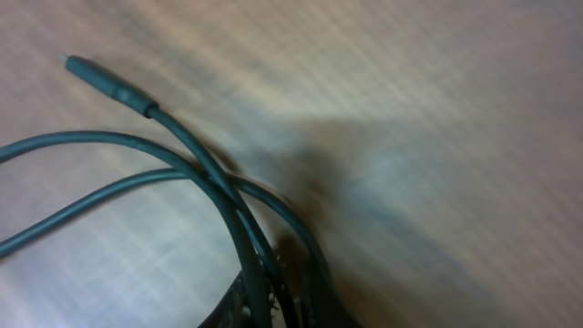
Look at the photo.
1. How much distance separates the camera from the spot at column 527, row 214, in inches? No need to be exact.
4 in
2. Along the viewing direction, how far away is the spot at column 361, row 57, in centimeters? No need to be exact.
11 cm
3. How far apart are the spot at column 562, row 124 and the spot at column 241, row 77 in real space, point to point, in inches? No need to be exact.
4 in
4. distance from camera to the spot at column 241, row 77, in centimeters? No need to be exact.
11 cm
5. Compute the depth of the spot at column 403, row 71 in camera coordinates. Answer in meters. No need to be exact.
0.11 m
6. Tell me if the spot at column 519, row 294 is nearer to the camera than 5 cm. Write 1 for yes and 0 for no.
0
